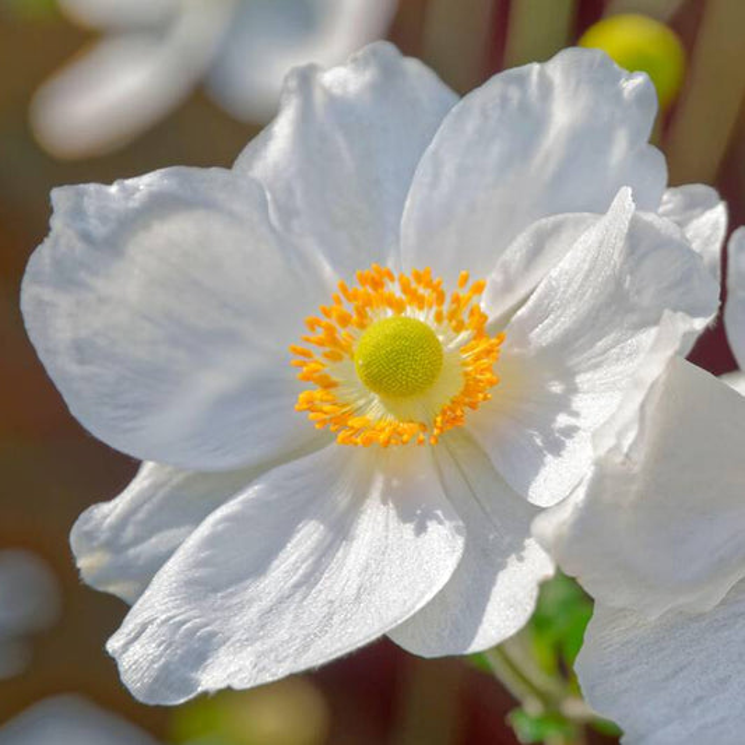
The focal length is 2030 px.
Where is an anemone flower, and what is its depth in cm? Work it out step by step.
Location: (364, 357)
Endpoints: (95, 586), (654, 99)
Apparent span = sqrt((654 - 95)^2 + (586 - 99)^2) = 741 px
Actual span ≈ 7.5 cm
Depth = focal length * actual span / apparent span = 2030 * 7.5 / 741 = 20.5 cm
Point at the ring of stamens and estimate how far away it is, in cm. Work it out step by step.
Location: (373, 320)
Endpoints: (298, 396), (502, 334)
Apparent span = sqrt((502 - 298)^2 + (396 - 334)^2) = 213 px
Actual span ≈ 2.2 cm
Depth = focal length * actual span / apparent span = 2030 * 2.2 / 213 = 21.0 cm
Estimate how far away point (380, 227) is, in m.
0.215
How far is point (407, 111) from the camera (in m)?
0.216
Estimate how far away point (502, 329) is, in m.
0.212
